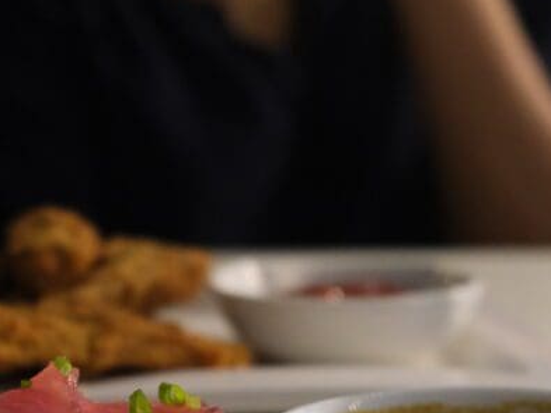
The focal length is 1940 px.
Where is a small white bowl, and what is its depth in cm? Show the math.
Pixel: (345, 317)
Opposite edges: (219, 301), (474, 317)
Size in the image = sqrt((474 - 219)**2 + (317 - 301)**2) = 256 px
True size ~ 8.2 cm
Distance = focal length * true size / size in the image = 1940 * 8.2 / 256 = 62.1 cm
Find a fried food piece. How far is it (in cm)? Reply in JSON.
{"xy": [76, 340], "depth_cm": 58.6}
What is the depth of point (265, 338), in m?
0.632
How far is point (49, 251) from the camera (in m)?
0.656
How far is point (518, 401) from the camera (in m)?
0.430
